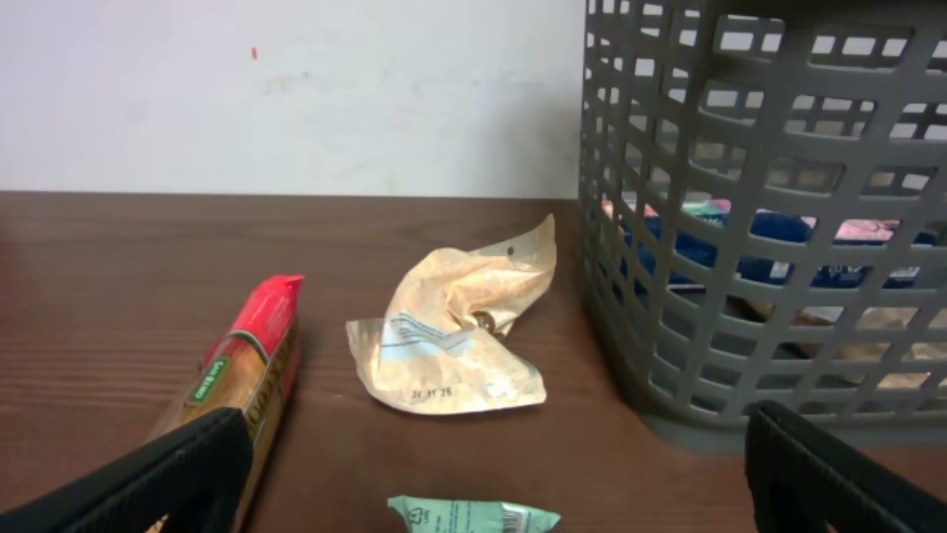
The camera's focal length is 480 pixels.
The left/right displacement of the light green wipes packet at [412, 508] relative to the tool tip is 2.9 centimeters left.
The distance separating the beige packet at [438, 369] from the fingertips is 20.8 centimeters.
